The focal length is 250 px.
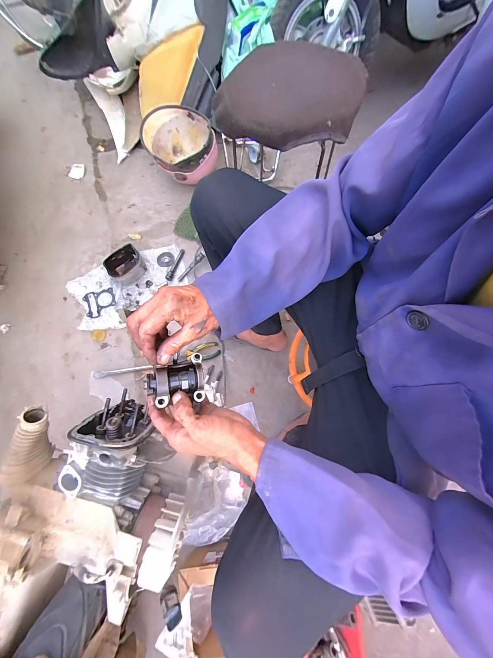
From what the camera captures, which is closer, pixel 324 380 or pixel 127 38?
pixel 324 380

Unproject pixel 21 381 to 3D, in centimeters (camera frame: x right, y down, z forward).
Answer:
(-66.8, 15.5, 74.1)

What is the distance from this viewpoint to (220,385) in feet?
2.501

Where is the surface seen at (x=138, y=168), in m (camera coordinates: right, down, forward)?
(-0.412, -0.612, 0.952)

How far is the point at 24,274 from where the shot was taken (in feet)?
2.714

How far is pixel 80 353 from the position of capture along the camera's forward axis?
0.777 meters

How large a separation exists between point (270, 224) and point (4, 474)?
55.9 cm

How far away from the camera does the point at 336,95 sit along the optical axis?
1.682ft

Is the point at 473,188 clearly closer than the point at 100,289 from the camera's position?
Yes

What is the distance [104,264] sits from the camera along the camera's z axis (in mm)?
820

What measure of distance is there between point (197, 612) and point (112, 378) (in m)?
0.584

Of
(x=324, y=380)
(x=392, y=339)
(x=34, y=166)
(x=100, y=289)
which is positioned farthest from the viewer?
(x=34, y=166)

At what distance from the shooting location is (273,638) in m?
0.255

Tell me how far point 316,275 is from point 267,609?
41.1 cm

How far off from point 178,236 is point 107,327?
1.313 ft

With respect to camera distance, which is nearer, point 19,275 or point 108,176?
point 19,275

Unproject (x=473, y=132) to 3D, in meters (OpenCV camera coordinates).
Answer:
(0.175, -0.151, 0.192)

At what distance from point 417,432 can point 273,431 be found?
493 millimetres

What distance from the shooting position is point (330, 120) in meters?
0.487

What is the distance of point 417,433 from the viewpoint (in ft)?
0.920

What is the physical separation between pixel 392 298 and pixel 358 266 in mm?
146

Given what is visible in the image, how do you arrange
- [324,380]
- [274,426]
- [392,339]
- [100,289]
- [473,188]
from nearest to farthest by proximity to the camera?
[473,188] → [392,339] → [324,380] → [274,426] → [100,289]

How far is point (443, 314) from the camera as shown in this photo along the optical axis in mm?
187
